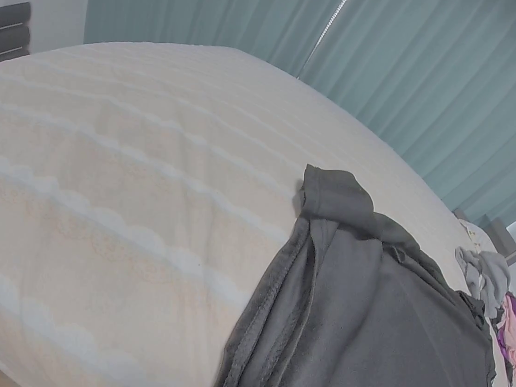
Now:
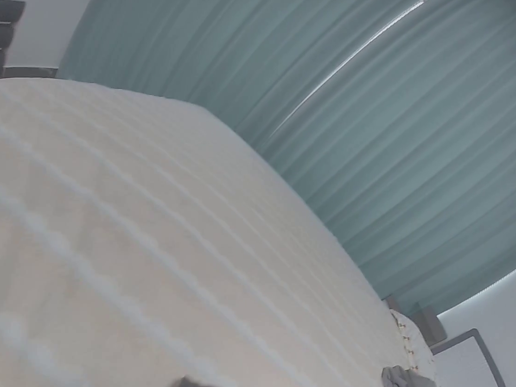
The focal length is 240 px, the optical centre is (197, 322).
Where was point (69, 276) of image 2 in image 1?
[218, 125]
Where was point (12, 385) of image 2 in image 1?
[209, 158]
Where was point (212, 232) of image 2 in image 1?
[290, 120]
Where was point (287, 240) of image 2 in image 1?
[347, 136]
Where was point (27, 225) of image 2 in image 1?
[179, 103]
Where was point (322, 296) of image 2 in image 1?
[387, 177]
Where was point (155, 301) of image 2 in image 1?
[272, 143]
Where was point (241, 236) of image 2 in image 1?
[311, 126]
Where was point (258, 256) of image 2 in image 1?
[327, 139]
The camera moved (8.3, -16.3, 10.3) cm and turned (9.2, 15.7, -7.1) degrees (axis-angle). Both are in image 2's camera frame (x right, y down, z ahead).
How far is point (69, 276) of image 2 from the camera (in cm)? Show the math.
Same point in image 1: (218, 125)
Lens distortion: too large to triangulate
Depth by eye ≈ 17.7 cm
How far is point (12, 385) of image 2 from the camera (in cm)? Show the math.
Same point in image 1: (209, 158)
Lens distortion: too large to triangulate
Depth by eye ≈ 12.2 cm
